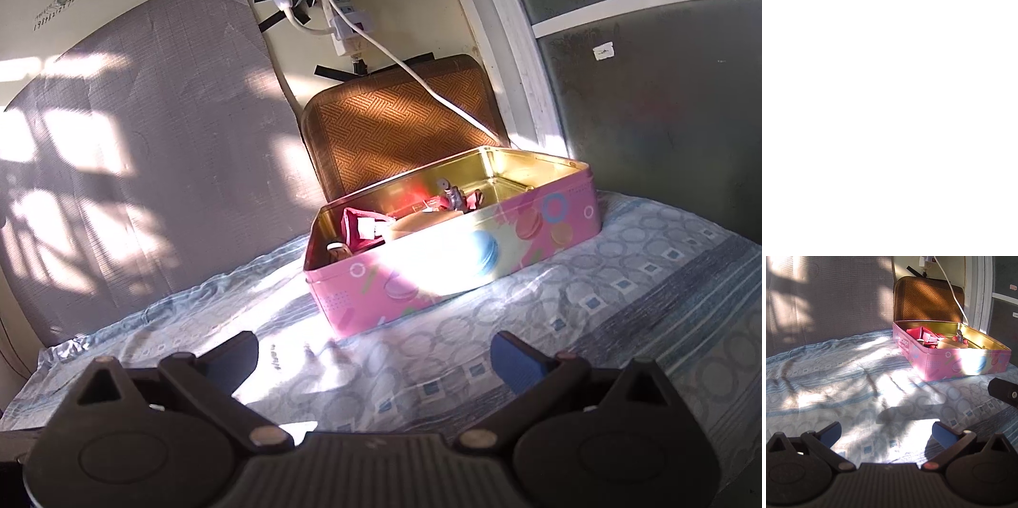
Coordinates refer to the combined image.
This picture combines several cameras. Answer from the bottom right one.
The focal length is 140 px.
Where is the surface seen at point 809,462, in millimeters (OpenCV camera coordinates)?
(-41, 39, 54)

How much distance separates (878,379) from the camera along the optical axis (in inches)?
11.42

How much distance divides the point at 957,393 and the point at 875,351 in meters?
0.27

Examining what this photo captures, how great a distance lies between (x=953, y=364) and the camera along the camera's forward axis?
0.28 m

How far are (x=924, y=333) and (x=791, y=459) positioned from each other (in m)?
0.40

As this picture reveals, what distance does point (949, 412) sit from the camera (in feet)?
0.71

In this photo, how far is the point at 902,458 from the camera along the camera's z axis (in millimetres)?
155

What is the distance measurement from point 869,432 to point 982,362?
292 mm

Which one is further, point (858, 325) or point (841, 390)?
point (858, 325)

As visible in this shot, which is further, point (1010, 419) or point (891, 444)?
point (1010, 419)

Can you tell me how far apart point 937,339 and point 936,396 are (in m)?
0.21

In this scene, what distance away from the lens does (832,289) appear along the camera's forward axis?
15.24 inches

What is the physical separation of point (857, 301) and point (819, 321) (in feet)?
0.50

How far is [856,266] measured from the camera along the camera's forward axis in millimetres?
369

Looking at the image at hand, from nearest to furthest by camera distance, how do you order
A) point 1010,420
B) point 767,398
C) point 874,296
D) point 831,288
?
point 1010,420 → point 767,398 → point 831,288 → point 874,296

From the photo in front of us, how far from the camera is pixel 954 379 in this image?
29.7 centimetres

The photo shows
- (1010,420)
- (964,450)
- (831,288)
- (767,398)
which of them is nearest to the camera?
(964,450)

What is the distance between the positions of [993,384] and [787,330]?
1.929ft

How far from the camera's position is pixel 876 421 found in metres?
0.20

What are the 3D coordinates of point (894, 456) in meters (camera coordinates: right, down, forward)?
(0.003, 0.090, 0.157)

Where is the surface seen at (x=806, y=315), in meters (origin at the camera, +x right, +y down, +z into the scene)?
(-0.296, -0.240, 0.403)

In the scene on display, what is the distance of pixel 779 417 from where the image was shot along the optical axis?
198 millimetres

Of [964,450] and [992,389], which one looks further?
[992,389]
